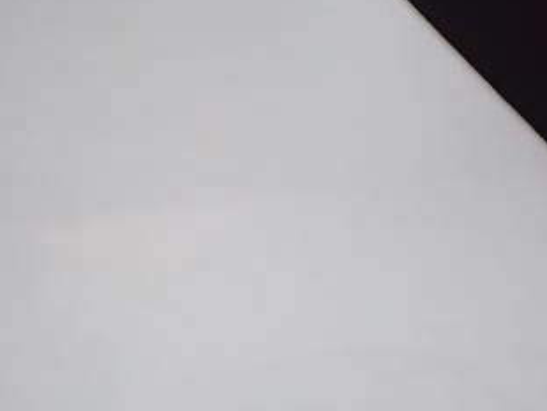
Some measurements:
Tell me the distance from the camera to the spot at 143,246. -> around 12.6 inches
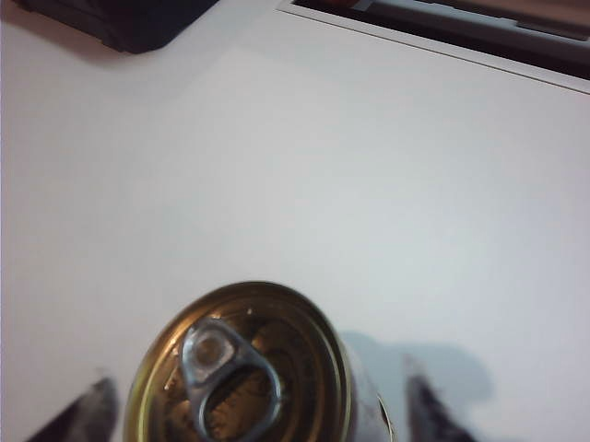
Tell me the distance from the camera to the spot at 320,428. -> around 3.3 inches
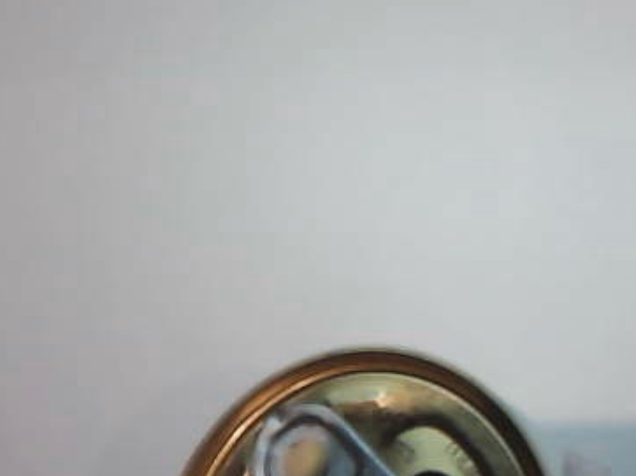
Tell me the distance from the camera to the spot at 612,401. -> around 5.5 inches
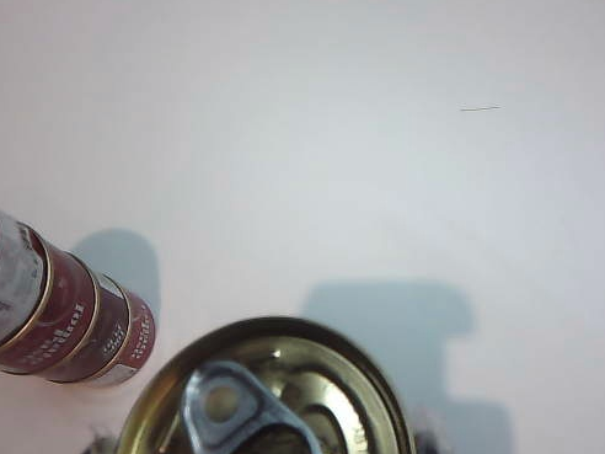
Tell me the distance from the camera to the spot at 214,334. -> around 4.2 inches
